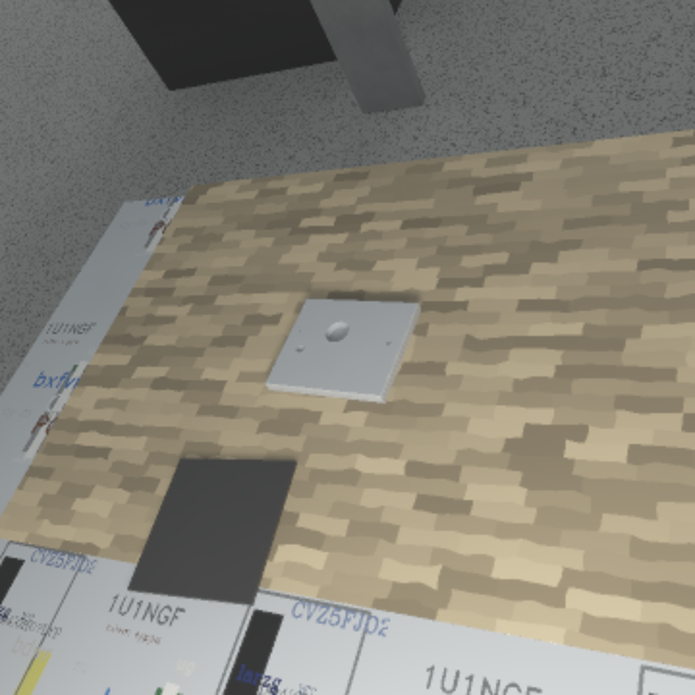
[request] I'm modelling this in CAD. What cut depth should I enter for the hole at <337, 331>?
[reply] around 0.7 centimeters
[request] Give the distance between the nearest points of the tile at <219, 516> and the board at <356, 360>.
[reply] around 6.0 centimeters
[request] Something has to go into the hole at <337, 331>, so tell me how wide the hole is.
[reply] around 2.1 centimeters
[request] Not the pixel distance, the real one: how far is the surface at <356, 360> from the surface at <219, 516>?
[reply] around 15.9 centimeters
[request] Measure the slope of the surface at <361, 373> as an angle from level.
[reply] around 0 degrees
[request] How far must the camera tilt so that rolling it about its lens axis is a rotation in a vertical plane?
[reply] around 45 degrees
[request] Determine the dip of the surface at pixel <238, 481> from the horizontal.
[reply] around 0 degrees
